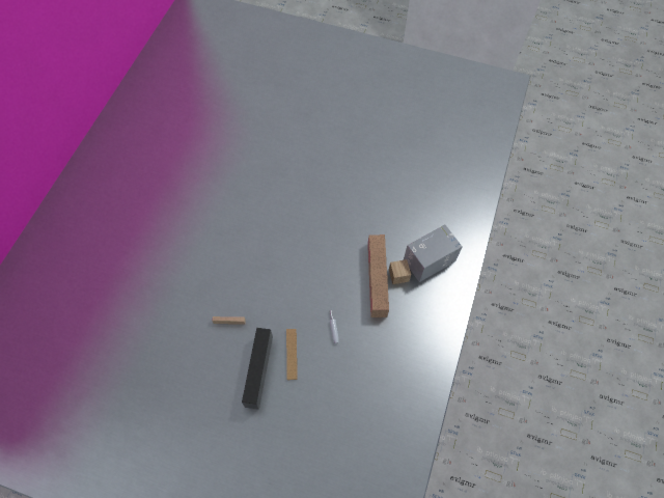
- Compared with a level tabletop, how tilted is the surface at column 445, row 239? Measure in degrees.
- 0°
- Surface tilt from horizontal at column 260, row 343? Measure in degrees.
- 1°
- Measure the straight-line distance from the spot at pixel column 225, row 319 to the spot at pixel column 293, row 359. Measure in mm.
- 129 mm
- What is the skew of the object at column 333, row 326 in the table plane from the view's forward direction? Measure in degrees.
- 11°
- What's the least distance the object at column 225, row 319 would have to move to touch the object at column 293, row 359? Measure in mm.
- 69 mm
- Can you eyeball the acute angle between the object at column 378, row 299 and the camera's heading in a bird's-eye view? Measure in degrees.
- 1°
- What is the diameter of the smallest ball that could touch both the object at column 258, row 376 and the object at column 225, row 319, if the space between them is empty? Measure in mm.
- 30 mm
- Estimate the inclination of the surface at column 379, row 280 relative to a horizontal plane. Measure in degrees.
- 0°
